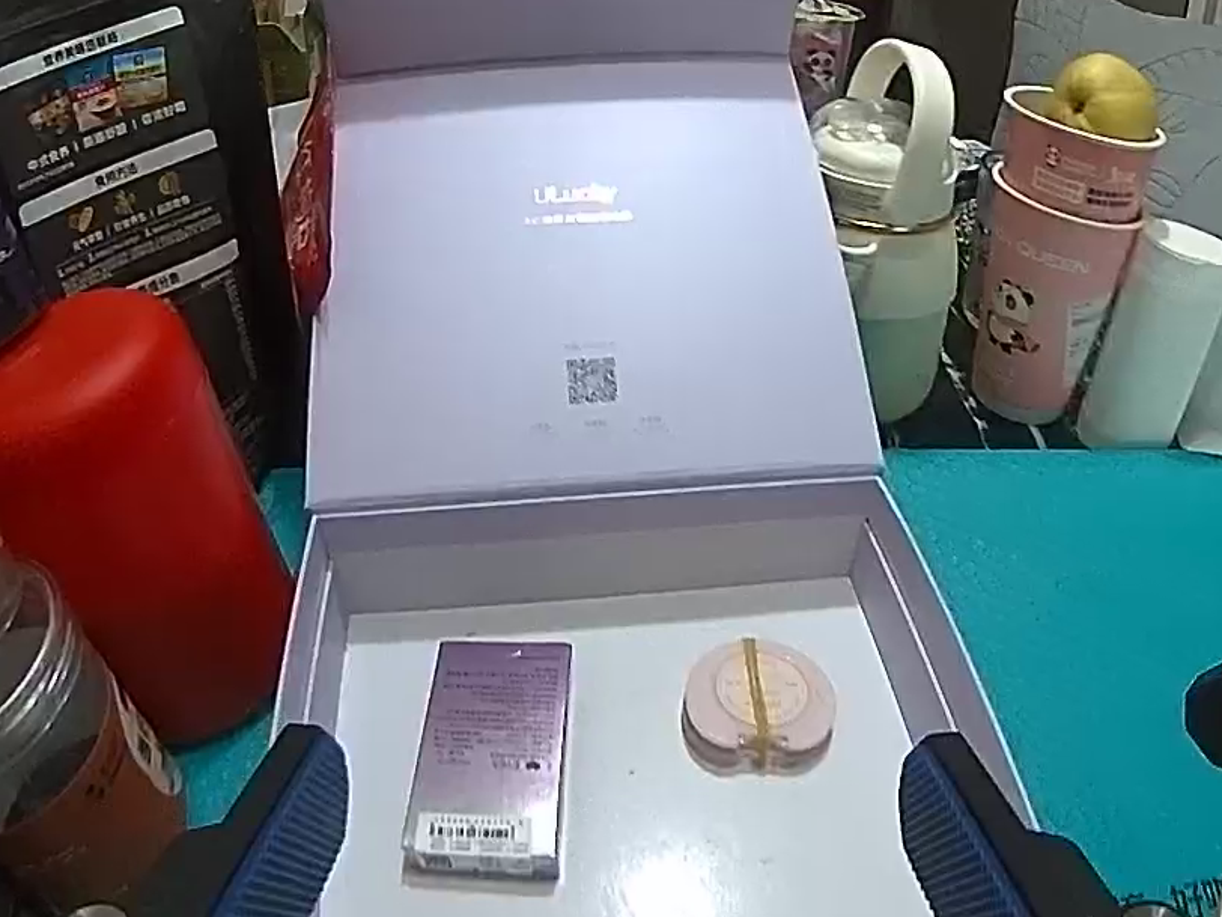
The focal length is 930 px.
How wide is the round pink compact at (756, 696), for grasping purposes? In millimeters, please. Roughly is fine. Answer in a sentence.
That'd be about 56 millimetres.
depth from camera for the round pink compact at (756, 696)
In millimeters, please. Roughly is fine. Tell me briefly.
322 millimetres, roughly.
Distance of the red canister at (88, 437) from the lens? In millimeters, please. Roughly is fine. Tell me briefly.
About 242 millimetres.
